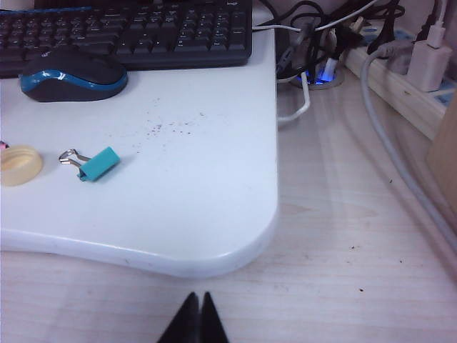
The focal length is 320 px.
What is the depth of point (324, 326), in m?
0.200
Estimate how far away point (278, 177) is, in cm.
21.7
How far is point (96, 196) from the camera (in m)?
0.214
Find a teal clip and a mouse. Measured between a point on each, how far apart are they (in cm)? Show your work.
Teal clip: at (96, 166), depth ≈ 21.9 cm
Mouse: at (61, 75), depth ≈ 29.2 cm
Offset across the image ≈ 10.3 cm
Depth offset = 29.2 − 21.9 = 7.3 cm
Total distance = √(offset across the image² + depth offset²) = √(10.3² + 7.3²) = 12.6 cm
